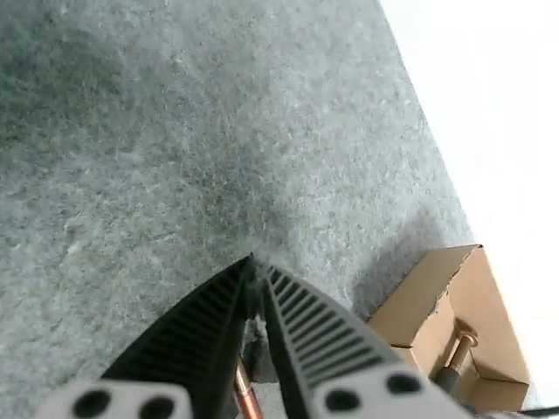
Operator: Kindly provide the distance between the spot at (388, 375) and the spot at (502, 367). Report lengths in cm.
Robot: The distance is about 40.3 cm.
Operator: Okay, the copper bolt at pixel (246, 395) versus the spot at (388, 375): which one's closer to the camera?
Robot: I'd say the spot at (388, 375).
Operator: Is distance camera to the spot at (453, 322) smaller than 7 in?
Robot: Nope.
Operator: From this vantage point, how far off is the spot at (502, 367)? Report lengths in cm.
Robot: The spot at (502, 367) sits about 40.1 cm away.
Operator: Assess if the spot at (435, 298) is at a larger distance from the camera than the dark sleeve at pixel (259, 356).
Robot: Yep.
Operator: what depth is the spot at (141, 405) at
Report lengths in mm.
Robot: I'd estimate 71 mm.
